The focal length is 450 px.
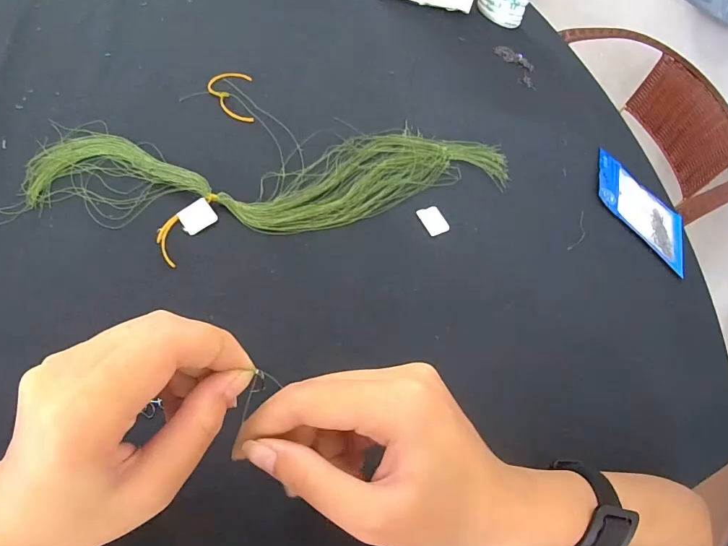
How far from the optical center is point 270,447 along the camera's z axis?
152 mm

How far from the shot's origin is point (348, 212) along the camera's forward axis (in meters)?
0.289

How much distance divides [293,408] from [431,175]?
22.8 cm

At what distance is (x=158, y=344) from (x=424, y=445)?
0.305 ft

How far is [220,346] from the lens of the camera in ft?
0.444

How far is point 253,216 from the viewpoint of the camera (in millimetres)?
266

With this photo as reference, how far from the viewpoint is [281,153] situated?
0.980 feet

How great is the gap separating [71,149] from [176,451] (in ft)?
0.795

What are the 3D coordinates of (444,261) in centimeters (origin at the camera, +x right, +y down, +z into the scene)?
(5.4, -0.8, 29.6)

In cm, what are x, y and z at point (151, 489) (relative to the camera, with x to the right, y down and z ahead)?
(-6.7, 7.2, 12.0)

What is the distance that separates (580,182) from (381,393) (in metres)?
0.340

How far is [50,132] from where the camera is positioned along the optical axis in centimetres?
25.8

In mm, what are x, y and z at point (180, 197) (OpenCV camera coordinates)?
(-113, -49, 259)

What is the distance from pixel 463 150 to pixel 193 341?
0.292m

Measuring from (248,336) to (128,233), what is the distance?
97 millimetres

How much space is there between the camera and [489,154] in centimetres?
35.8

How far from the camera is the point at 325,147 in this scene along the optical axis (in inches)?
12.30

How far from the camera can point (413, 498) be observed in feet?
0.450
